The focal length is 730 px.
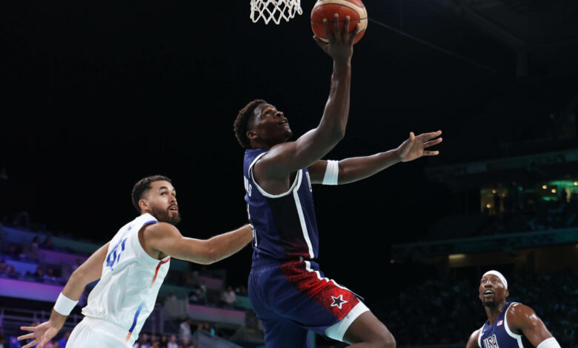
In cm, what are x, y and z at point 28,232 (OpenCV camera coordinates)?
(-851, 192, 2397)

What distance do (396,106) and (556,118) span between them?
11.7 meters

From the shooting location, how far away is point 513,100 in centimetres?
3697

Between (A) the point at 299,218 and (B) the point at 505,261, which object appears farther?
(B) the point at 505,261

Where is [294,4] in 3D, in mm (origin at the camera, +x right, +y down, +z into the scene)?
(51, -1547, 6707)

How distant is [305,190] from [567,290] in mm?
24151

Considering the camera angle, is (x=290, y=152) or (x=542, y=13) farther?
(x=542, y=13)

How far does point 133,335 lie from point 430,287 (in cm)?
2643

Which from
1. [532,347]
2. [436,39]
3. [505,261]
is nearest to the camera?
[532,347]

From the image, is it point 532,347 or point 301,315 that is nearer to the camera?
point 301,315

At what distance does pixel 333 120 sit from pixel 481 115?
1381 inches

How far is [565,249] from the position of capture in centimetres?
3328

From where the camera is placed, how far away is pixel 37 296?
818 inches

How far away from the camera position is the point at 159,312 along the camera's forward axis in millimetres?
20406

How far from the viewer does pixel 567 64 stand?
118 ft

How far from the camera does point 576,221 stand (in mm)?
29312

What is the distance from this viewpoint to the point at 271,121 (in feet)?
14.9

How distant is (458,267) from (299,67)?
1695 cm

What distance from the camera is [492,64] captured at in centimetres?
3459

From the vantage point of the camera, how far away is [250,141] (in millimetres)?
4645

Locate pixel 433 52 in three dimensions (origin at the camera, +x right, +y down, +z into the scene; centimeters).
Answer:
(555, -469, 2825)

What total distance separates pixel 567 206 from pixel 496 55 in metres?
8.04

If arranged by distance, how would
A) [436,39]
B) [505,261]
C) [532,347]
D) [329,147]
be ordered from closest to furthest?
[329,147] → [532,347] → [436,39] → [505,261]
